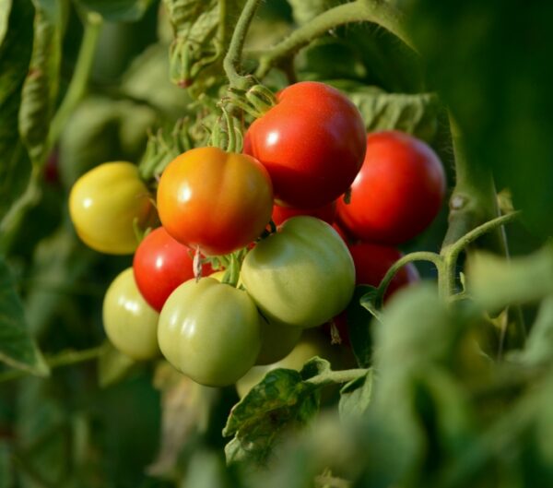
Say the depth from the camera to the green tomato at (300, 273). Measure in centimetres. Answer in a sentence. The camera sees the green tomato at (300, 273) at a depth of 73.3 cm.
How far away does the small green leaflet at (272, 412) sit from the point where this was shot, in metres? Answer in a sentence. The distance from the camera to the small green leaflet at (272, 412) is 0.728 m.
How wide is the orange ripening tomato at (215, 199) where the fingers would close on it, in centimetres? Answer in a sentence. For the orange ripening tomato at (215, 199), the width is 5.5 cm.
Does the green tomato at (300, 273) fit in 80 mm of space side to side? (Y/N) Y
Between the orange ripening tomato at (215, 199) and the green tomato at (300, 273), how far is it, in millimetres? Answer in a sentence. The 3D distance between the green tomato at (300, 273) and the orange ripening tomato at (215, 199) comes to 58 mm.
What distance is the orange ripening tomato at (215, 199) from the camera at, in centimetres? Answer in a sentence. Along the camera's viewing axis, the orange ripening tomato at (215, 199) is 71.3 cm out.
